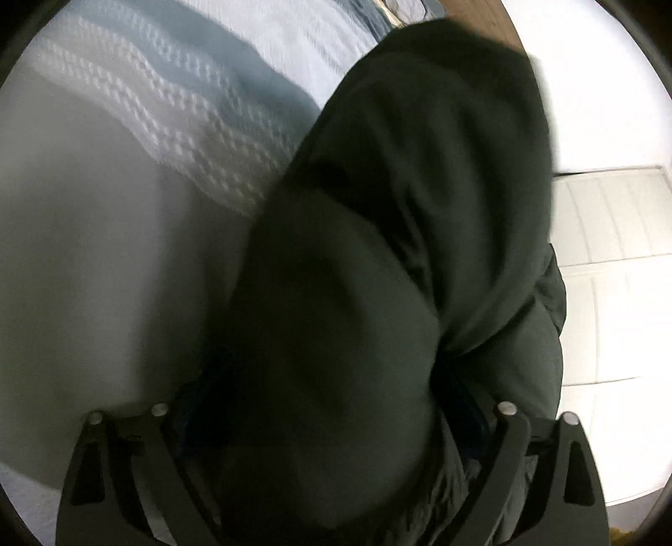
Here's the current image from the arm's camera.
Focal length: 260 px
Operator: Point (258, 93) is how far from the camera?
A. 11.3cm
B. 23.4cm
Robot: A. 11.3cm
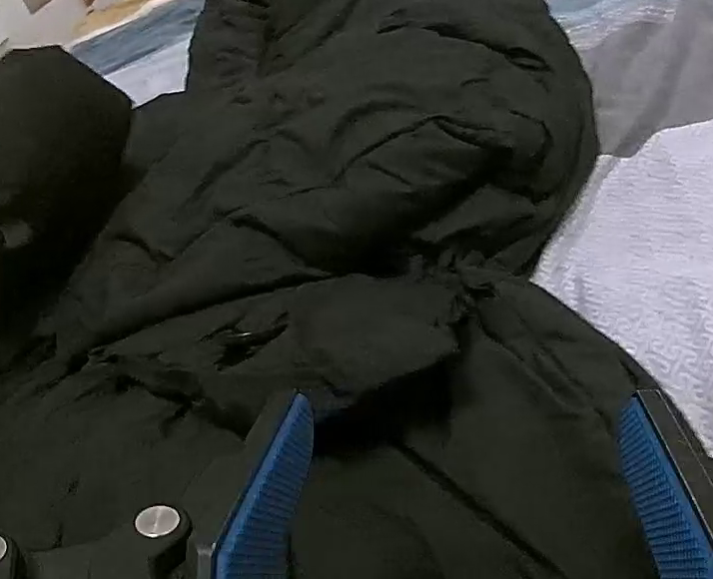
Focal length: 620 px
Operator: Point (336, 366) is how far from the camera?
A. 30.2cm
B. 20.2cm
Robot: B. 20.2cm
